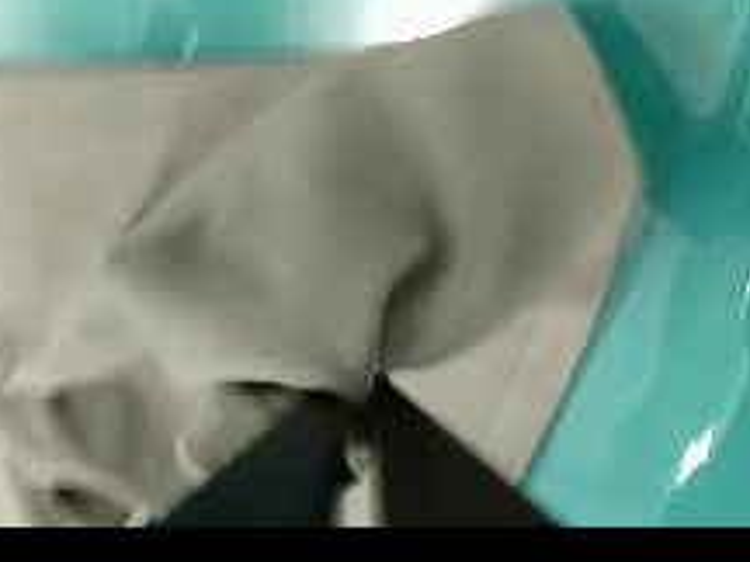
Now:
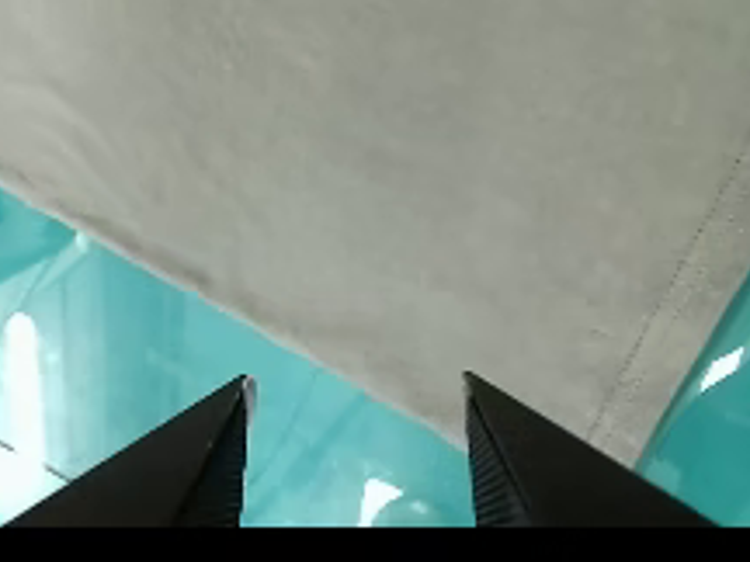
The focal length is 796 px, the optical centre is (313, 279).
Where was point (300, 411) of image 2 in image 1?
out of view
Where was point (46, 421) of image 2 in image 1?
out of view
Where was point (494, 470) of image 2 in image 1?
on the gripper
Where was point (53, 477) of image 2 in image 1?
out of view
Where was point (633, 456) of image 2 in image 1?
out of view
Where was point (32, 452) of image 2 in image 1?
out of view
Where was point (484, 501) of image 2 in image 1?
on the gripper
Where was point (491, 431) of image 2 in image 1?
on the gripper
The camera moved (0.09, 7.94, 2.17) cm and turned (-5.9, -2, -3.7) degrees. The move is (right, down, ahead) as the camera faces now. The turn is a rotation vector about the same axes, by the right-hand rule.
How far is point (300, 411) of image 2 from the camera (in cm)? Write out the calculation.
In image 1: out of view, so can't triangulate
Depth by eye ≈ 39.4 cm
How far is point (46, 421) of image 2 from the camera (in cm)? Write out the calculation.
In image 1: out of view, so can't triangulate
Depth by eye ≈ 50.5 cm
